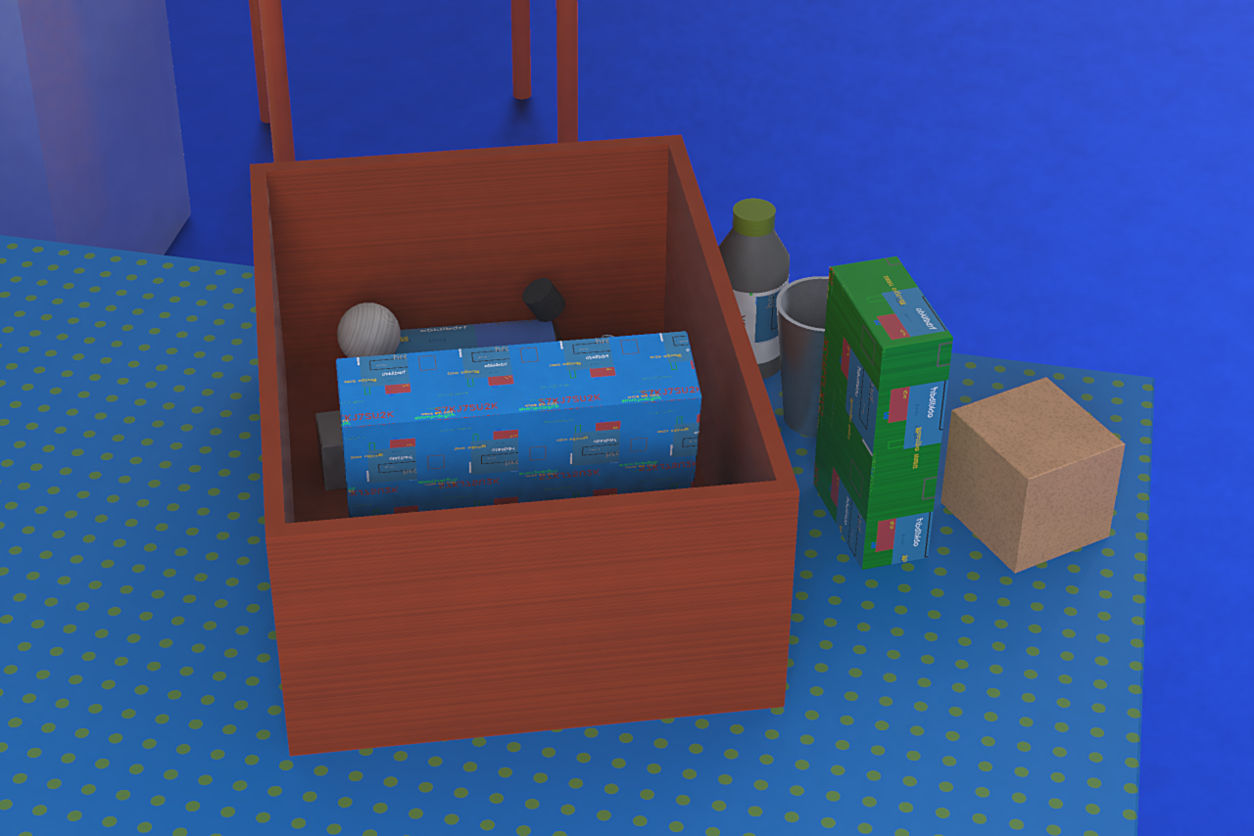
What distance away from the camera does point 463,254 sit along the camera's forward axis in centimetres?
165.4

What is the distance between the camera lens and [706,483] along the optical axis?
5.186ft

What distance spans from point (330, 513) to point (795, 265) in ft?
5.500

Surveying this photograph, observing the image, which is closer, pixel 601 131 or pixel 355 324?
pixel 355 324

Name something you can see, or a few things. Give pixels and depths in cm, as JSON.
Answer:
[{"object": "cap", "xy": [544, 300], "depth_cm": 161.1}, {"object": "box", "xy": [881, 410], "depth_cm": 144.6}]

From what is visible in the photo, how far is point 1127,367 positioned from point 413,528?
6.077 ft

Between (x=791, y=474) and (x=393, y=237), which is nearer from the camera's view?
(x=791, y=474)

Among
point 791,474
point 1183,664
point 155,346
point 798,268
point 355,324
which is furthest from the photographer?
point 798,268

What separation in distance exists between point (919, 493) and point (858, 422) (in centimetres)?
6.3

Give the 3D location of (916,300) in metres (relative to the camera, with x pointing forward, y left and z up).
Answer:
(1.457, -0.181, 0.074)

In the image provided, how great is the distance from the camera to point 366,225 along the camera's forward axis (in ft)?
5.341

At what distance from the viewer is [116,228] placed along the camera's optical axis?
2.979 metres

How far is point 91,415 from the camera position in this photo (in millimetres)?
1650

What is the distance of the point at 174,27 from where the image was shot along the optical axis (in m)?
3.684

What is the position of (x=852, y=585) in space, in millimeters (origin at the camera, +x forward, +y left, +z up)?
(1512, -147, -109)

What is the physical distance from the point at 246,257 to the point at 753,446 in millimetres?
1882

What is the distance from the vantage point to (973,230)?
3235mm

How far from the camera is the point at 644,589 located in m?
1.348
